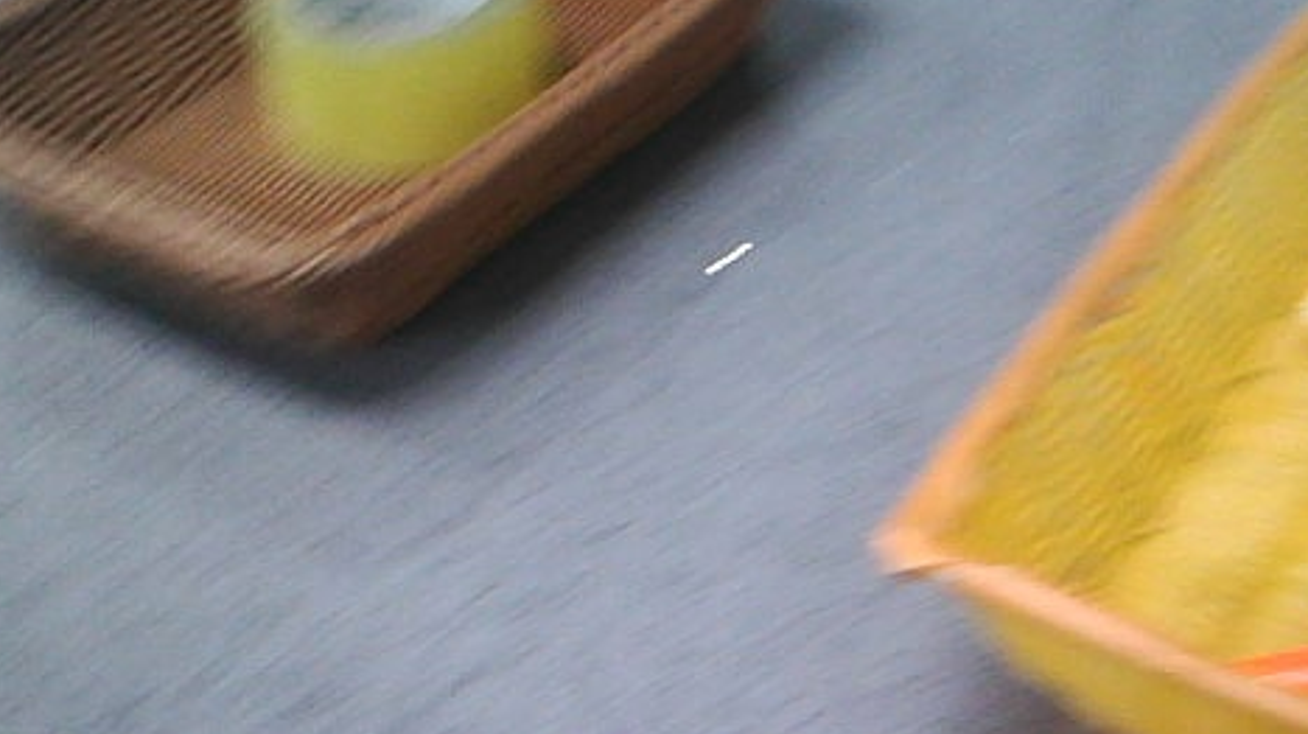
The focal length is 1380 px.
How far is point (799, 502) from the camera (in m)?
0.440
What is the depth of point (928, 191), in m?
0.566
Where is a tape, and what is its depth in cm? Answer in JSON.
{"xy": [399, 37], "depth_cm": 52.5}
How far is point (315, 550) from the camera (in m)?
0.428
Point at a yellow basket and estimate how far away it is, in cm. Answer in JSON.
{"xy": [1163, 500], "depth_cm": 41.8}
